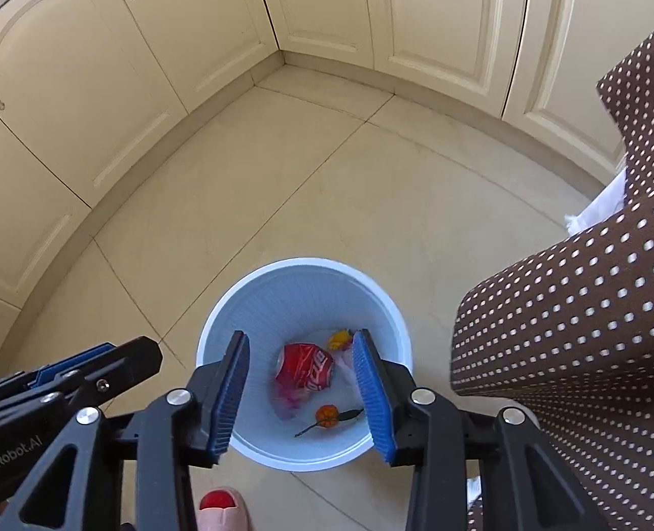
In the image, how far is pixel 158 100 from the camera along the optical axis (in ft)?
2.362

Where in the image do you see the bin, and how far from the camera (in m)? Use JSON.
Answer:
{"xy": [299, 282], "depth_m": 0.384}

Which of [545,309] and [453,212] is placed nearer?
[545,309]

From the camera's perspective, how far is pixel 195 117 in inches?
33.92

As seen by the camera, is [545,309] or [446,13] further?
[446,13]

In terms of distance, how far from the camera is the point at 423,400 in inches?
2.88

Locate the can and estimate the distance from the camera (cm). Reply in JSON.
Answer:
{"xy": [307, 365], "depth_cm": 52.1}

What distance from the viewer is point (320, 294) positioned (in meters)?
0.410

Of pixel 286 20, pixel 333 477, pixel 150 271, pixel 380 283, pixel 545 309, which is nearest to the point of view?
pixel 545 309

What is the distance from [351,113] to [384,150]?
0.178 meters

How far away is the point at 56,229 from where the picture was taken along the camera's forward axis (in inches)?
25.61

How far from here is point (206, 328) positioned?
13.85 inches

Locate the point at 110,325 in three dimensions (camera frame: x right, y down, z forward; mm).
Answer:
(-547, 159, 651)

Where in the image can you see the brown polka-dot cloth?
(604,327)

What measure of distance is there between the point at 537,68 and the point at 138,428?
0.805 meters

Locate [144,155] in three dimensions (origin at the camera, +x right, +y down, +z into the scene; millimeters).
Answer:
(-545, -332, 788)

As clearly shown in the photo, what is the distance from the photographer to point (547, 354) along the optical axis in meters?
0.151

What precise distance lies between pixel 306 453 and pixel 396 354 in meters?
0.161

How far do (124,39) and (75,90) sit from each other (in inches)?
7.15

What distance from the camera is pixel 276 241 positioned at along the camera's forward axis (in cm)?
68.5
